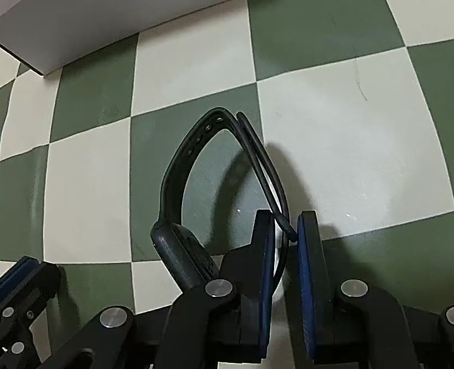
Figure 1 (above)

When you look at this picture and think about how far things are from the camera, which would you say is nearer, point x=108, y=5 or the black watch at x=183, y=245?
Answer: The black watch at x=183, y=245.
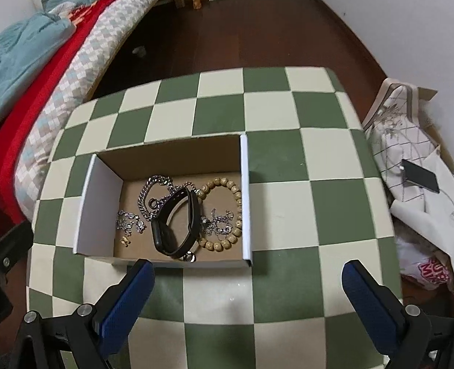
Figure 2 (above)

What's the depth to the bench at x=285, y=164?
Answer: 27.2 centimeters.
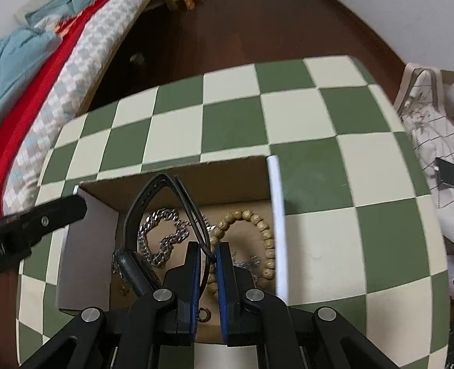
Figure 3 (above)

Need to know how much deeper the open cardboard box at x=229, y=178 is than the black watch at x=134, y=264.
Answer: 7.4 centimeters.
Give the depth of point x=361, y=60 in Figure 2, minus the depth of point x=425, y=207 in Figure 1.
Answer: 88.7 centimeters.
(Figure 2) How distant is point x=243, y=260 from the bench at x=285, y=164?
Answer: 14.4 centimeters.
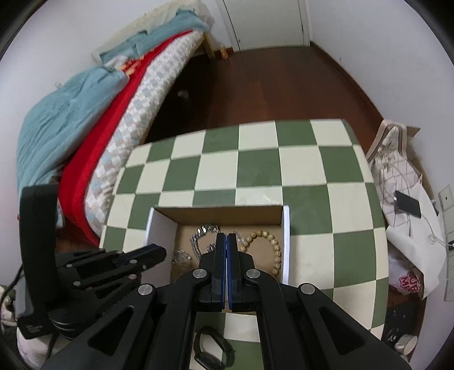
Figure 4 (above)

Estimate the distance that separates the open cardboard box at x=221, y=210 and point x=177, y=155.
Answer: 20.6 centimeters.
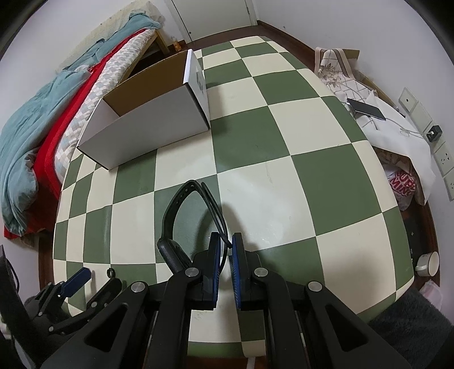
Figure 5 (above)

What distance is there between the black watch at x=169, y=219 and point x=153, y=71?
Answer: 23.2 centimeters.
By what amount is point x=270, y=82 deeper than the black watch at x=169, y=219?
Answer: 8.5 centimeters.
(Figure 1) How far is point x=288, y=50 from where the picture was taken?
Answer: 15.8 centimeters.
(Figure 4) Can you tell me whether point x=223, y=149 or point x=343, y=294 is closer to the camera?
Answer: Point x=343, y=294.
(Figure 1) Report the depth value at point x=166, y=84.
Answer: 18.3 centimeters.
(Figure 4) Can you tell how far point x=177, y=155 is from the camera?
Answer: 36.1 centimeters.
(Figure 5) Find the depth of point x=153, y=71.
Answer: 20.4 centimeters.
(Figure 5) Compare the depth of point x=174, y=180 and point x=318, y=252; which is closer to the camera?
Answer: Point x=318, y=252.
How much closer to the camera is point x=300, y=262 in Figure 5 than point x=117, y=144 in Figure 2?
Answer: 20.5 centimeters.
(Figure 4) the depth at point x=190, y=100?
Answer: 124.0 centimeters.
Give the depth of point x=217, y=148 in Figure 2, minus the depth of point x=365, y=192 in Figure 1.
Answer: 10.4 centimeters.
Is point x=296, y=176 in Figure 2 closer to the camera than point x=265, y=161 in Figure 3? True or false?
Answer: False.
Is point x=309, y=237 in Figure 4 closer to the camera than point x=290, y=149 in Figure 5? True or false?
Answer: False.
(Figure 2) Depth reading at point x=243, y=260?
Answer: 17.4 centimeters.
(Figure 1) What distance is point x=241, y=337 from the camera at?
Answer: 7.0 centimeters.
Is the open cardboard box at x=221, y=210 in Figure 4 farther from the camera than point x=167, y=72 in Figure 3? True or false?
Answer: False.
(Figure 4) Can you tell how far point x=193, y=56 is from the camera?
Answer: 163.4 centimeters.
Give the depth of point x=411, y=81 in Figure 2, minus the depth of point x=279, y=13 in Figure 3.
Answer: -54.9 centimeters.
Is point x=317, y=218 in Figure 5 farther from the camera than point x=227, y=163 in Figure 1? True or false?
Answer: False.
